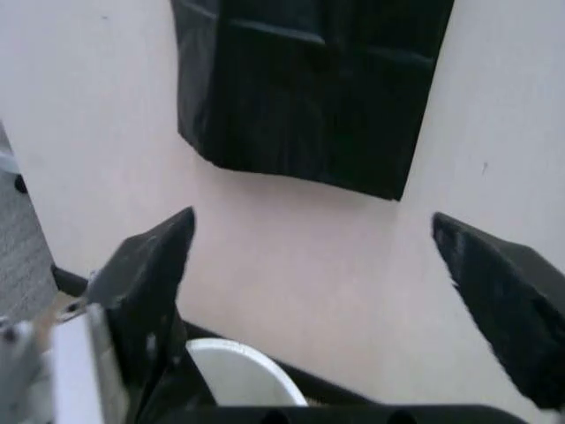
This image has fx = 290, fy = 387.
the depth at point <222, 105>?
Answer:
31.3 centimetres
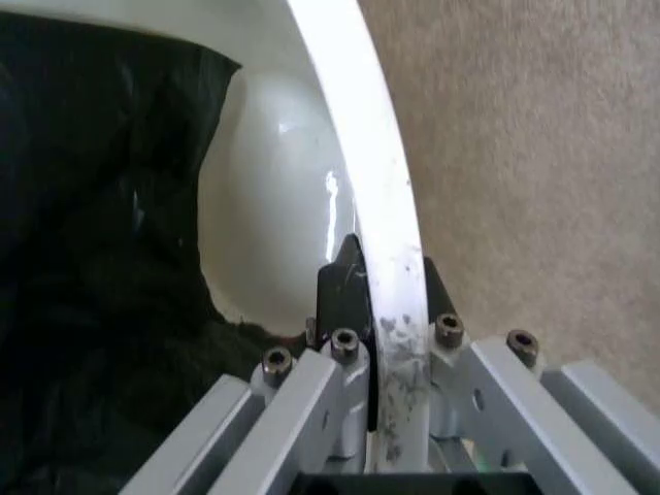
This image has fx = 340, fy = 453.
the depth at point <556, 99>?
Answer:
34.6 centimetres
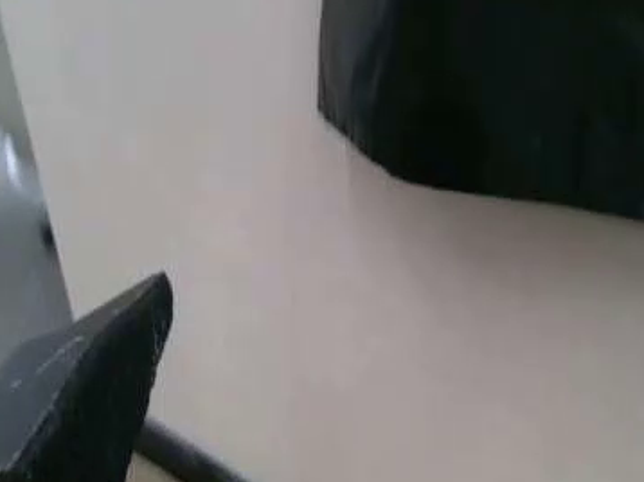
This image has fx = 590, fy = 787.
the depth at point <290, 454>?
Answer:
57.2 centimetres
